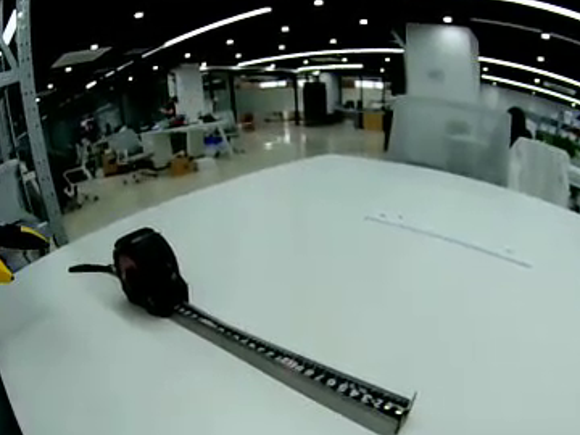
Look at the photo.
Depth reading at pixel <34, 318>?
about 34.7 cm
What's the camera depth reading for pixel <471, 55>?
about 400.1 cm
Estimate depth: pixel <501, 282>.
about 36.3 cm
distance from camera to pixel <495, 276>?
about 37.6 cm
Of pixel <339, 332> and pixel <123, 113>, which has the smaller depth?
pixel <339, 332>
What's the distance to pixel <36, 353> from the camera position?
about 27.7 cm
